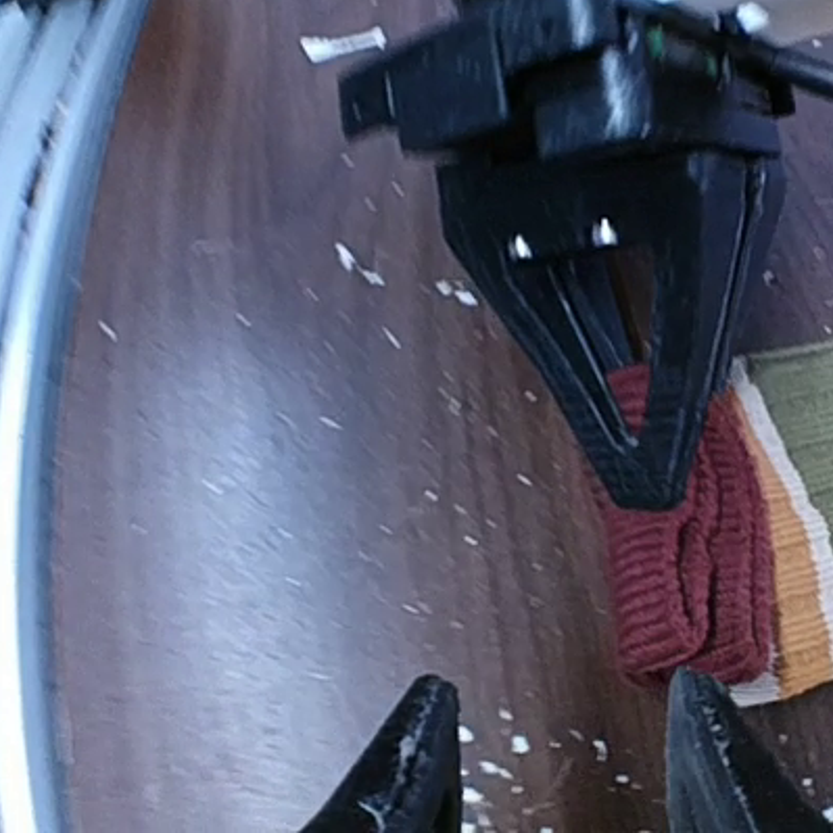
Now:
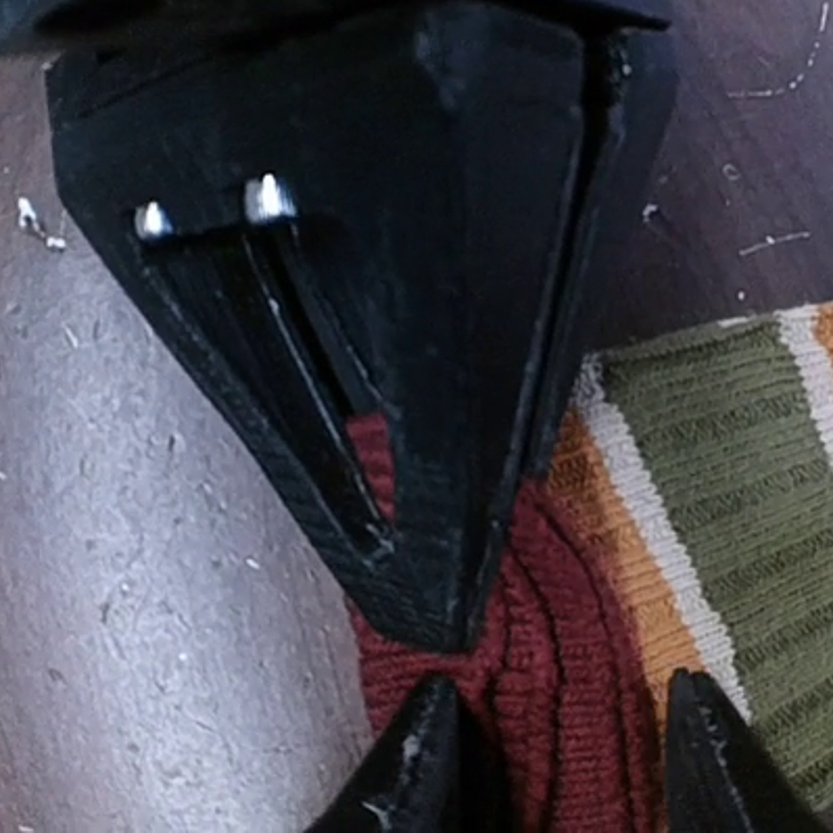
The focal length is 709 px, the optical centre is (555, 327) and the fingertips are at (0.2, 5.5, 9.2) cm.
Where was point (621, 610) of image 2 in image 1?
[764, 495]
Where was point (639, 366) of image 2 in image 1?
[768, 363]
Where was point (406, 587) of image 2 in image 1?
[644, 460]
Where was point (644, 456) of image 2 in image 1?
[771, 416]
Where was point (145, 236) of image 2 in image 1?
[513, 256]
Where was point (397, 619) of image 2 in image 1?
[633, 487]
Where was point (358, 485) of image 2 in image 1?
[613, 408]
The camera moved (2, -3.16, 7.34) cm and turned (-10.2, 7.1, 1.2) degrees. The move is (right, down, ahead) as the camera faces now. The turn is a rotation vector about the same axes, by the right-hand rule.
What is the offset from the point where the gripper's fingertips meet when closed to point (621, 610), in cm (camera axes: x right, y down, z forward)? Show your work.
In image 1: (764, 495)
Lens distortion: large, but it has little effect on this depth
Corrected for the turn = (764, 495) rotated by (10.2, -7.1, -1.2) degrees = (669, 360)
Parallax in y = 360 - 610 = -250 px
Pixels from centre = 360 - 327 = 33 px
Depth = (focal length * move down - pixels from centre * move ahead) / parallax = (709 * (-3.16) - 33 * 7.34) / (-250) = (-2240.44 - 242.22) / (-250) = -2482.66 / (-250) = 9.9 cm
Right of the camera: about 1.0 cm
Down from the camera: about 4.2 cm
Offset = (right, down, depth) - fingertips = (1.0, 4.2, 9.9) - (0.2, 5.5, 9.2) = (0.8, -1.3, 0.7) cm
Between the fingers? maybe
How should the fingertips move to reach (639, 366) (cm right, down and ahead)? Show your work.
In image 1: (768, 363)
Lens distortion: small
Corrected for the turn = (768, 363) rotated by (10.2, -7.1, -1.2) degrees = (676, 233)
Parallax in y = 233 - 366 = -133 px
Pixels from centre = 233 - 327 = -94 px
Depth = (focal length * move down - pixels from centre * move ahead) / parallax = (709 * (-3.16) - (-94) * 7.34) / (-133) = (-2240.44 - (-689.96)) / (-133) = -1550.48 / (-133) = 11.7 cm
Right of the camera = (x - centre x) * depth / focal length = (639 - 555) * 11.7 / 709 = 1.4 cm
Down from the camera = (y - centre y) * depth / focal length = (366 - 327) * 11.7 / 709 = 0.6 cm
Offset = (right, down, depth) - fingertips = (1.4, 0.6, 11.7) - (0.2, 5.5, 9.2) = (1.2, -4.9, 2.5) cm
Between the fingers? no
